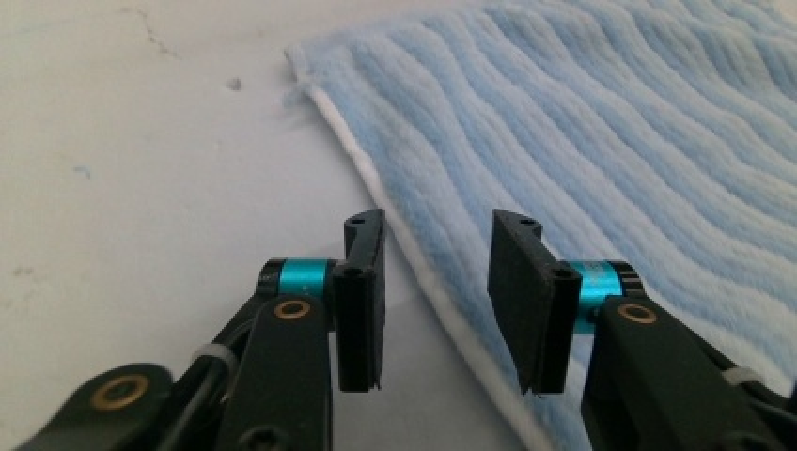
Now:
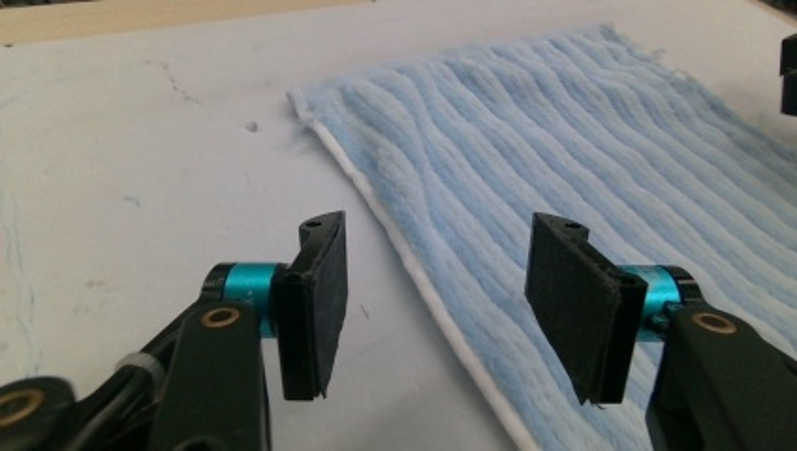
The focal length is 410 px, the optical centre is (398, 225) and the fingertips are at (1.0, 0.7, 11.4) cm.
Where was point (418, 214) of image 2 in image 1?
[437, 215]
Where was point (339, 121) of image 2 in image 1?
[345, 87]
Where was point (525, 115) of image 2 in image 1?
[587, 74]
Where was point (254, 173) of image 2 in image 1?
[231, 143]
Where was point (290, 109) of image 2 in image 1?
[287, 71]
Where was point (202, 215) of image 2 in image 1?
[161, 189]
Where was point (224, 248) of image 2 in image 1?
[182, 231]
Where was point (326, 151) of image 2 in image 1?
[323, 122]
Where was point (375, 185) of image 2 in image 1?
[382, 170]
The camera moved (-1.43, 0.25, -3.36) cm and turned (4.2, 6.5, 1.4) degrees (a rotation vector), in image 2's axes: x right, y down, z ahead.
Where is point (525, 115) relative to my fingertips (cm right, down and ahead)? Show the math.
In image 1: (587, 74)
Lens distortion: small
Corrected for the turn = (587, 74) rotated by (-4.2, -6.5, -1.4) degrees = (526, 109)
Disparity in y = 109 - 115 = -6 px, too small to triangulate
Depth by eye: about 22.9 cm
Right of the camera = (x - centre x) * depth / focal length = (525 - 398) * 22.9 / 410 = 7.1 cm
Down from the camera = (y - centre y) * depth / focal length = (115 - 225) * 22.9 / 410 = -6.1 cm
Offset = (right, down, depth) - fingertips = (7.1, -6.1, 22.9) - (1.0, 0.7, 11.4) = (6.1, -6.8, 11.5) cm
If I closed now, would that point be between the fingertips? no
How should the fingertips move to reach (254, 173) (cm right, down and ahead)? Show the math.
In image 1: (231, 143)
Lens distortion: small
Corrected for the turn = (231, 143) rotated by (-4.2, -6.5, -1.4) degrees = (175, 175)
Disparity in x = 175 - 254 = -79 px
Pixels from centre = 175 - 398 = -223 px
Depth = (focal length * move right - pixels from centre * move ahead) / disparity = (410 * (-1.43) - (-223) * (-3.36)) / (-79) = (-586.3 - 749.28) / (-79) = -1335.58 / (-79) = 16.9 cm
Right of the camera = (x - centre x) * depth / focal length = (254 - 398) * 16.9 / 410 = -5.9 cm
Down from the camera = (y - centre y) * depth / focal length = (173 - 225) * 16.9 / 410 = -2.1 cm
Offset = (right, down, depth) - fingertips = (-5.9, -2.1, 16.9) - (1.0, 0.7, 11.4) = (-6.9, -2.8, 5.5) cm
If I closed now, would that point be between the fingertips? no
